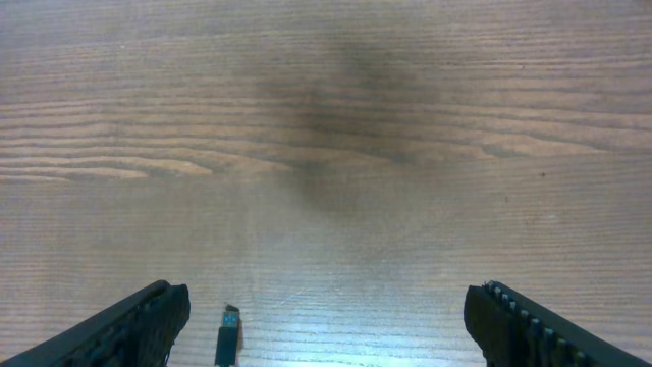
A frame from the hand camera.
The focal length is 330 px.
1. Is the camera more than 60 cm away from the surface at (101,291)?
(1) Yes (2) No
(2) No
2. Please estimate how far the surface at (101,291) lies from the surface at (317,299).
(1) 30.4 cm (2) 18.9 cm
(2) 18.9 cm
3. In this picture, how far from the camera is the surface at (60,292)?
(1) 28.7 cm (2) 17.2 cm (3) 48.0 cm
(1) 28.7 cm
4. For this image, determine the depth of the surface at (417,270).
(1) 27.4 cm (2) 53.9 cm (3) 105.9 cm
(1) 27.4 cm
